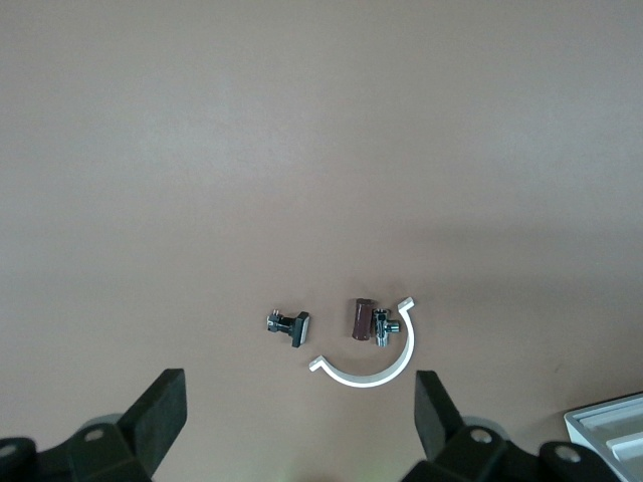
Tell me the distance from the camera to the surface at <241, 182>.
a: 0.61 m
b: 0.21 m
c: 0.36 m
a: 0.61 m

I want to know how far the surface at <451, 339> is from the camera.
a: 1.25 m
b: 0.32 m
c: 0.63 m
c: 0.63 m

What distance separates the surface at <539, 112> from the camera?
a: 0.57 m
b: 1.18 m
a: 0.57 m

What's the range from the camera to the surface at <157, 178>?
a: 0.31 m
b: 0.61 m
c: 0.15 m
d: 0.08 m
b: 0.61 m

